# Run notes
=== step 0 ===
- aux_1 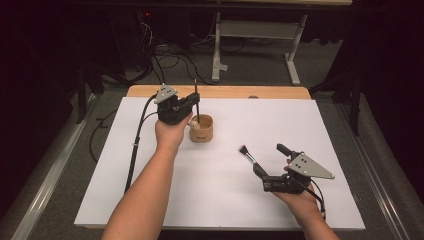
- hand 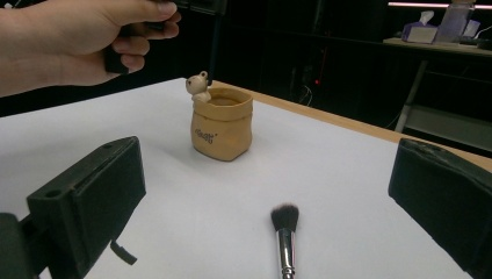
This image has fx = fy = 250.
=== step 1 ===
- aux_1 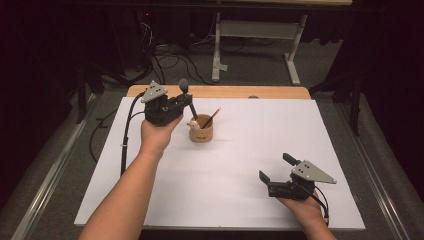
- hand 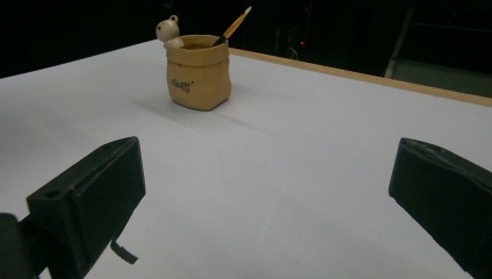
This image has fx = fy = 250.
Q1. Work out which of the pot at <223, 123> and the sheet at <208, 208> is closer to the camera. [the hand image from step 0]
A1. sheet

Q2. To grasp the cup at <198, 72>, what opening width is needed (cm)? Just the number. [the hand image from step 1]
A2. 7.5

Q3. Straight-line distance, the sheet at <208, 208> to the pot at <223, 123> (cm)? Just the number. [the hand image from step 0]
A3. 10.2

